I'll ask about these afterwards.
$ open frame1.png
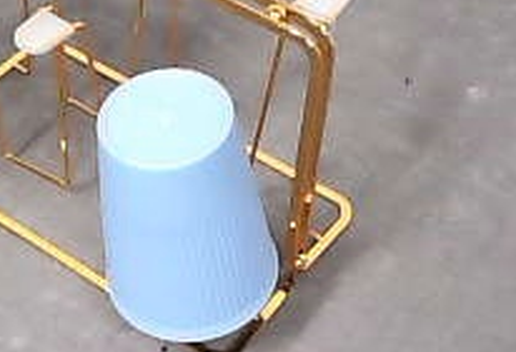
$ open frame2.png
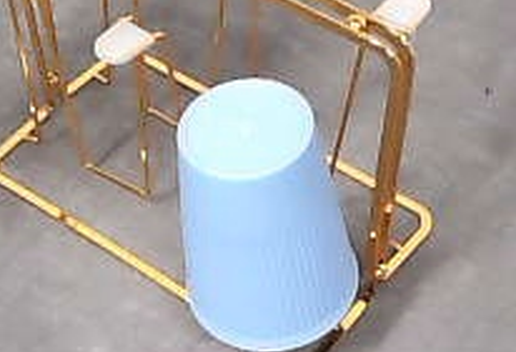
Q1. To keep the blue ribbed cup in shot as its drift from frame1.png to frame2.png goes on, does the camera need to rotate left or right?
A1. right

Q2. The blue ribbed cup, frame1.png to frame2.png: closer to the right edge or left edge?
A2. right edge

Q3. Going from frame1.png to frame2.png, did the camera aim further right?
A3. no

